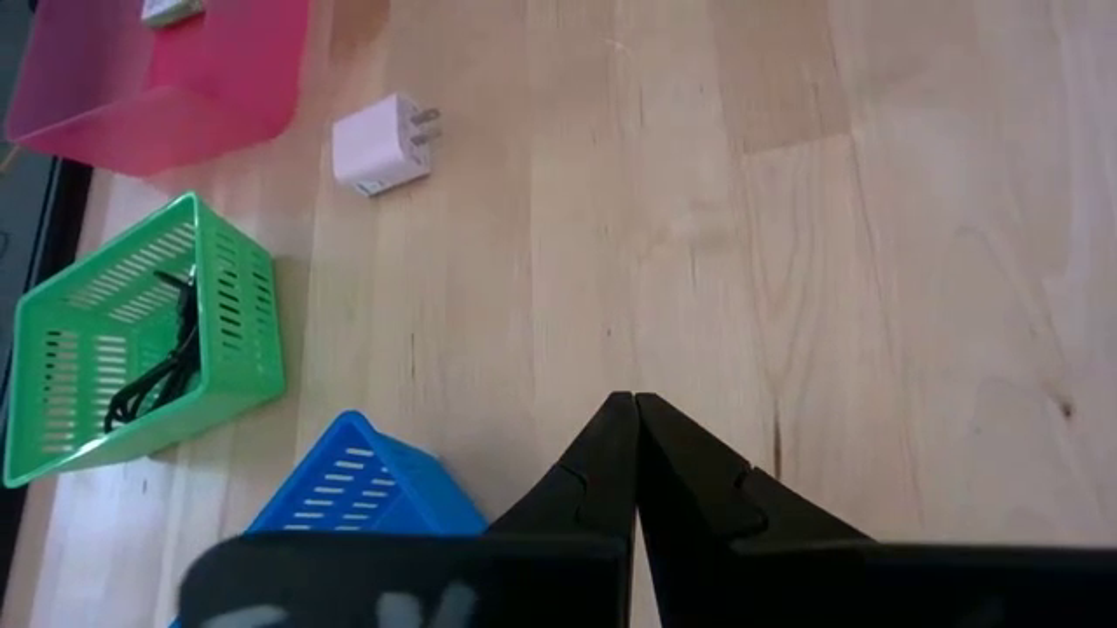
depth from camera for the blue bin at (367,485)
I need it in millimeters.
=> around 242 mm
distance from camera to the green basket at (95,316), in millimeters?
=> around 346 mm
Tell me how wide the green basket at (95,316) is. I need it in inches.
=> around 6.0 in
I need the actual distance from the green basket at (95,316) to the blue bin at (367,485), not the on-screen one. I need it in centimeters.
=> around 24.2 cm
